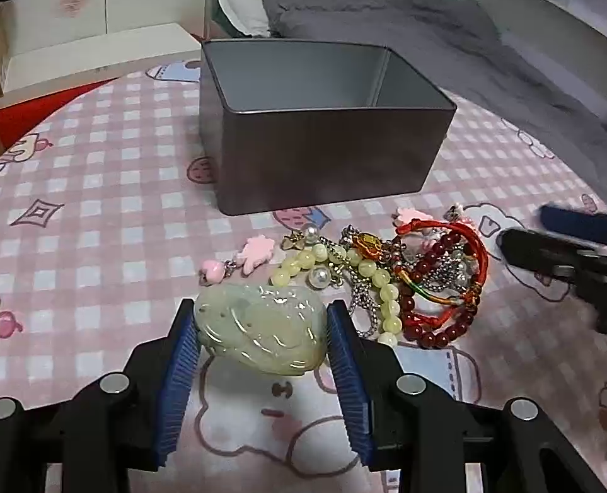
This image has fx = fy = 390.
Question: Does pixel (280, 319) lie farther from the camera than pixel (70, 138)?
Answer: no

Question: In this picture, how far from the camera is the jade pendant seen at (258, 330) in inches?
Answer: About 4 inches from the camera.

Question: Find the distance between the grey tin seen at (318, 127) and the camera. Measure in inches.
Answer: The depth is 7 inches.

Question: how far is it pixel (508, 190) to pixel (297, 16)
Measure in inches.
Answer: Estimated: 38 inches.

